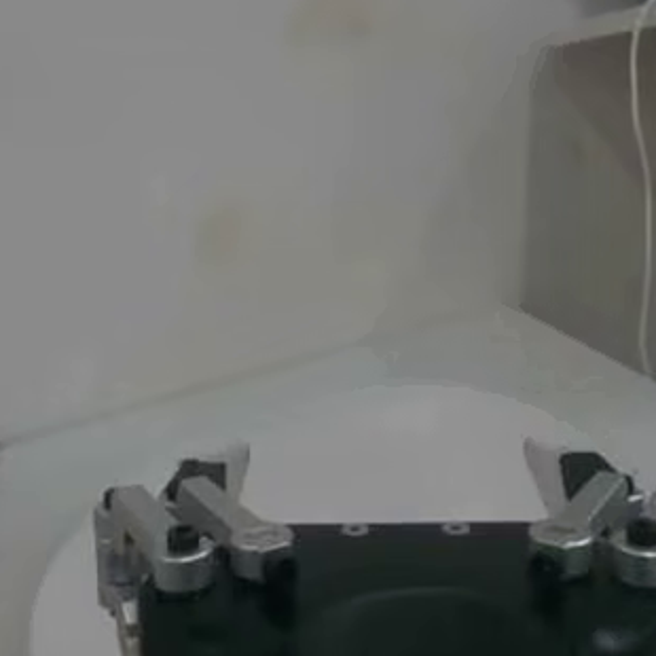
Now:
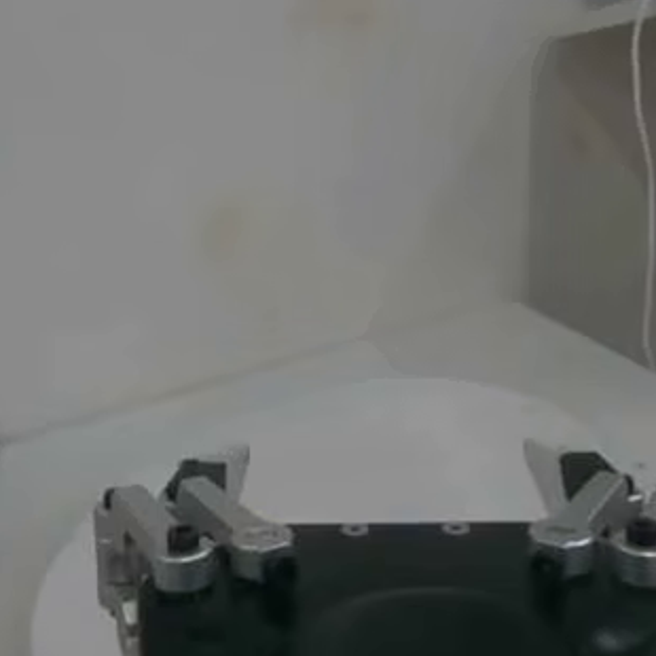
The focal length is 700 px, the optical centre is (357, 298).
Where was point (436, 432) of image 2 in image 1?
[434, 438]
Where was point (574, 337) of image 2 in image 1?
[571, 344]
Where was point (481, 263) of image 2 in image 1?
[479, 269]
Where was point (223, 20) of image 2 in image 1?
[224, 26]
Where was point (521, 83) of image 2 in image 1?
[520, 91]
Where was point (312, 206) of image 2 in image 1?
[311, 211]
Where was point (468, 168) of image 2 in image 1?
[467, 174]
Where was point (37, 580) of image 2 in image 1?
[34, 583]
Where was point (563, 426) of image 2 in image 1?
[561, 430]
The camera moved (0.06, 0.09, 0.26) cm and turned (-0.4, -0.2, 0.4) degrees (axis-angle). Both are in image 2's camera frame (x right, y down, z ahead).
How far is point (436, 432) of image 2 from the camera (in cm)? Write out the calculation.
Match in image 1: (434, 438)
Lens distortion: small
With the camera's turn undone = (434, 438) rotated by (0.4, 0.2, -0.4) degrees = (437, 432)
Parallax in x = 437 - 436 = 1 px, too small to triangulate
Depth by eye ≈ 47.8 cm
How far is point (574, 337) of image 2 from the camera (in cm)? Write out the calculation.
Match in image 1: (571, 344)
Lens distortion: small
With the camera's turn undone = (571, 344) rotated by (0.4, 0.2, -0.4) degrees = (574, 338)
Parallax in y = 338 - 337 = 1 px, too small to triangulate
Depth by eye ≈ 61.9 cm
